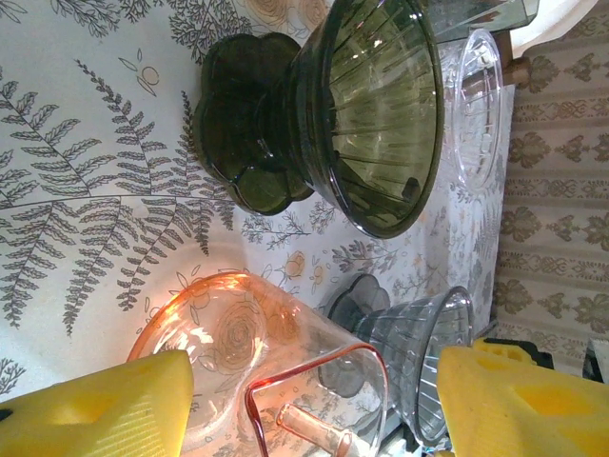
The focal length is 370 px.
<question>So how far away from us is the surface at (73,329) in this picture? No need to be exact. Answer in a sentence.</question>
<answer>Relative to the camera, the surface at (73,329) sits at a depth of 14cm.</answer>
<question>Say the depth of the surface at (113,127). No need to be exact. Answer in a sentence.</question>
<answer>From where the picture was taken, the surface at (113,127) is about 15cm away.</answer>
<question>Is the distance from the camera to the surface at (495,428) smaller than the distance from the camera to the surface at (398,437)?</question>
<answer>yes</answer>
